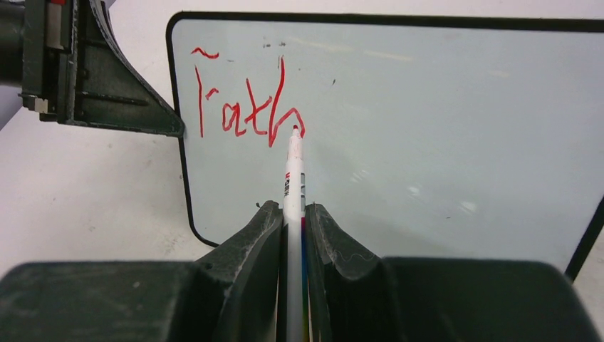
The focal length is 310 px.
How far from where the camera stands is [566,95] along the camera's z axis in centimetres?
15.6

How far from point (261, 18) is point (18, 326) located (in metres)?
0.21

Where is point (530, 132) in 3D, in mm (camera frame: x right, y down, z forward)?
(127, -21, 168)

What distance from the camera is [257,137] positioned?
0.24 meters

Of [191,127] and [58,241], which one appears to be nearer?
[191,127]

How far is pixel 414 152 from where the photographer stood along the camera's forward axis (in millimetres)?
198

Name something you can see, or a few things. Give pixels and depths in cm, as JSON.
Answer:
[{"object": "marker", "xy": [292, 174], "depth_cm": 14.7}]

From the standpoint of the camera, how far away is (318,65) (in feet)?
0.67

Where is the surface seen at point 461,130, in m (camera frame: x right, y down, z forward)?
(0.096, -0.024, 0.182)

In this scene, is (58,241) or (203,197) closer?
(203,197)

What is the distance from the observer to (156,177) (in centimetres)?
39.1

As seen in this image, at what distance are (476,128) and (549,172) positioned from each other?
4.6 centimetres

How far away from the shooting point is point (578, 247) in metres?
0.18

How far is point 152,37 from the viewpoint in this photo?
1.724 ft

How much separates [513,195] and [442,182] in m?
0.04

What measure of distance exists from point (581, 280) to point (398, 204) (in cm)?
18.1

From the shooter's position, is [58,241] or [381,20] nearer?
[381,20]

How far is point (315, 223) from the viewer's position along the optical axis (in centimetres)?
11.0
